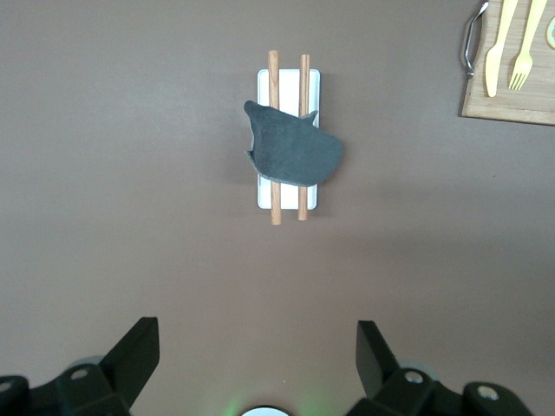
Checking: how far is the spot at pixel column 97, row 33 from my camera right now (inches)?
Approx. 23 inches.
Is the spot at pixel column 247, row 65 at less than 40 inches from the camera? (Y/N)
Y.
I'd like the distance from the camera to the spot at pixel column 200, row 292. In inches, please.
Approx. 26 inches.
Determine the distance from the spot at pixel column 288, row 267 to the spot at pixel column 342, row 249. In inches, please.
Approx. 4 inches.
